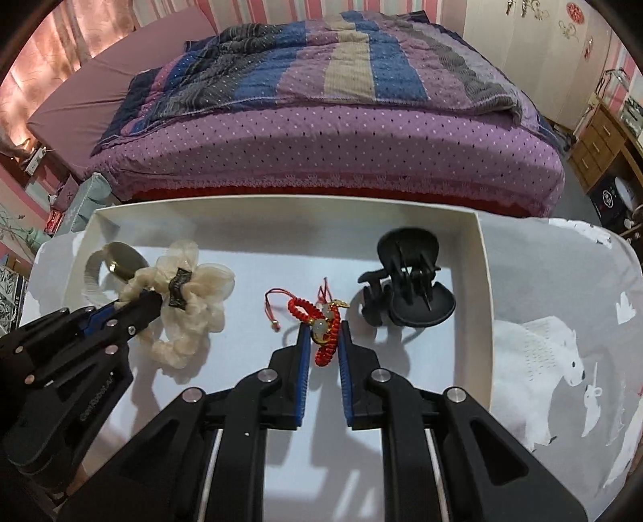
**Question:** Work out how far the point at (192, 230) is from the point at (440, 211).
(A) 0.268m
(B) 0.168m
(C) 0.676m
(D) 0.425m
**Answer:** B

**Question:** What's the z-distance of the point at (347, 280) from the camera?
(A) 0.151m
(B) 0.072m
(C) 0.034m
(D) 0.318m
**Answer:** A

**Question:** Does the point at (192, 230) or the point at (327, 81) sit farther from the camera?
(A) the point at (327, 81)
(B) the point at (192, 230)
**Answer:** A

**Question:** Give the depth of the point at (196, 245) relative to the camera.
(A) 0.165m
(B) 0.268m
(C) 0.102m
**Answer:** A

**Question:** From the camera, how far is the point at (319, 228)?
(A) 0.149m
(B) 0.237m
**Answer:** A

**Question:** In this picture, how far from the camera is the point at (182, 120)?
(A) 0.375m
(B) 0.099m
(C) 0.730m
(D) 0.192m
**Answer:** C

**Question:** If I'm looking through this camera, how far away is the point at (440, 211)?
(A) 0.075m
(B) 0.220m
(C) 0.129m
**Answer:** C

